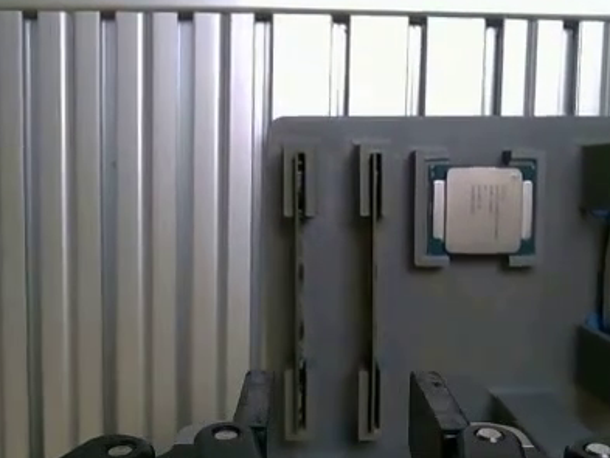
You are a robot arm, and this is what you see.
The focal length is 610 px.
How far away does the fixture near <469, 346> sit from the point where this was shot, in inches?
12.5 inches from the camera.
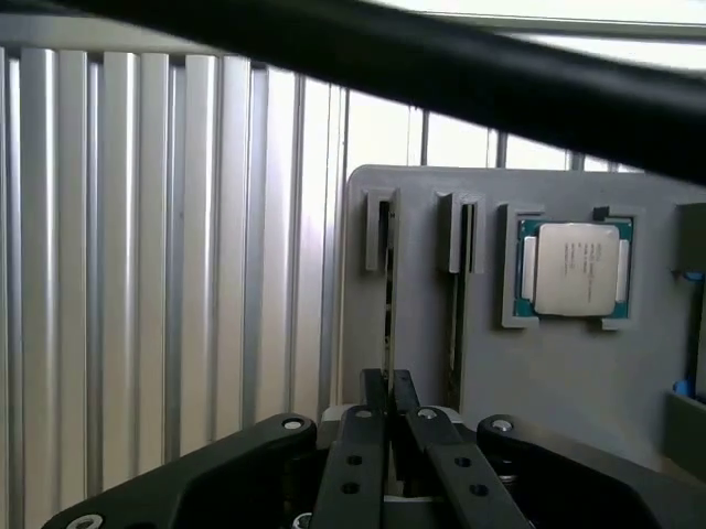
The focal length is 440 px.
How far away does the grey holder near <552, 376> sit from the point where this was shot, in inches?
8.3 inches from the camera.
